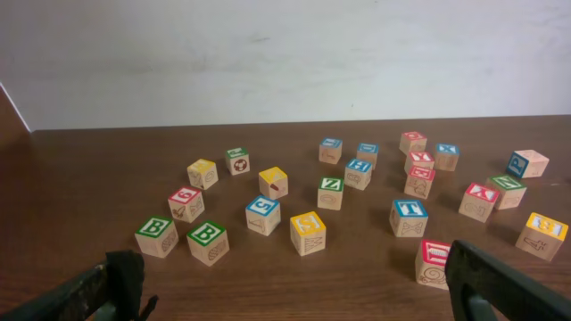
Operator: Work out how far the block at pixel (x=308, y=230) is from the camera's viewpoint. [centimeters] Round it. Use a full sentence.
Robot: The z-distance from the camera to the block at pixel (x=308, y=230) is 30 centimeters.
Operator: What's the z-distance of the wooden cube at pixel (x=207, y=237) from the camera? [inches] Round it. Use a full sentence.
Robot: The camera sees the wooden cube at pixel (x=207, y=237) at a depth of 12 inches.
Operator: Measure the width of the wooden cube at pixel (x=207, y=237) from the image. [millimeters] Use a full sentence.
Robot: The true width of the wooden cube at pixel (x=207, y=237) is 44 millimeters.
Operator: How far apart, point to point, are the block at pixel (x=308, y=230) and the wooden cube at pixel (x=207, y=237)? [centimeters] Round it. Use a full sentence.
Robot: The distance separating the block at pixel (x=308, y=230) and the wooden cube at pixel (x=207, y=237) is roughly 10 centimeters.
